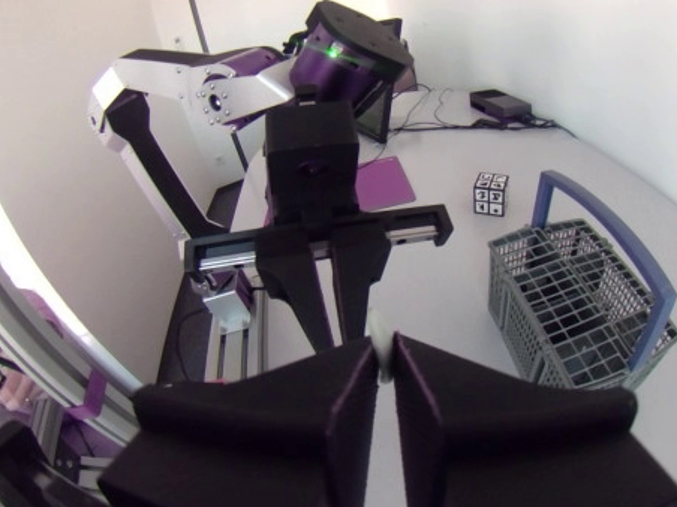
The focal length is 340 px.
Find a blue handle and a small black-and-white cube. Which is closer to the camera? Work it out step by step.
Blue handle: pixel (652, 277), depth ~ 20.5 cm
Small black-and-white cube: pixel (492, 195), depth ~ 61.7 cm
Comparison: 20.5 < 61.7
Answer: blue handle
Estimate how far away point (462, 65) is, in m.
1.465
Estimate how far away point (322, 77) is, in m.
0.182
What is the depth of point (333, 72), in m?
0.177
